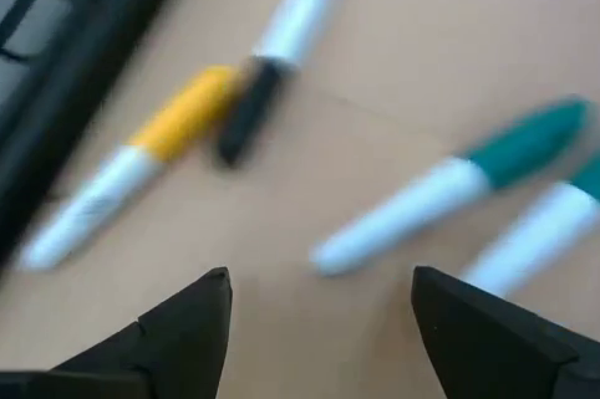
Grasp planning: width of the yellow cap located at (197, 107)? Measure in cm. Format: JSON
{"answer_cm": 1.5}
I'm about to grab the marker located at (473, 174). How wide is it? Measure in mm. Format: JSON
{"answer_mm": 15}
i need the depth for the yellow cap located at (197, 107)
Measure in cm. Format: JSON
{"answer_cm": 13.4}
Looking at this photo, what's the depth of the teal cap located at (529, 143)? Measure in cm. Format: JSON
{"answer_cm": 11.4}
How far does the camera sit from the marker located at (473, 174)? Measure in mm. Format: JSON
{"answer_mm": 116}
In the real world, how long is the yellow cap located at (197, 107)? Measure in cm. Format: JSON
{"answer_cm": 4.1}
